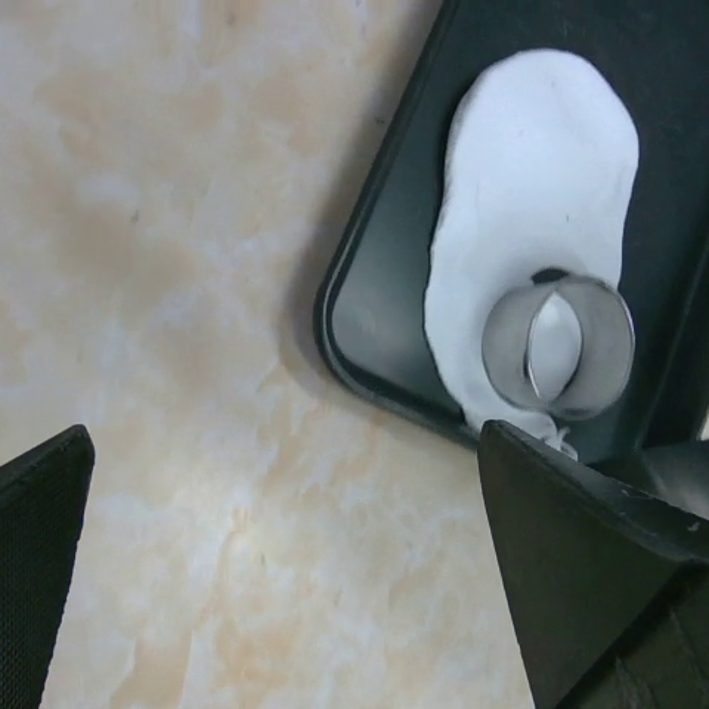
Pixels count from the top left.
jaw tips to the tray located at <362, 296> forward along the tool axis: 140 mm.
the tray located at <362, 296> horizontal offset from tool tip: 35 mm to the right.
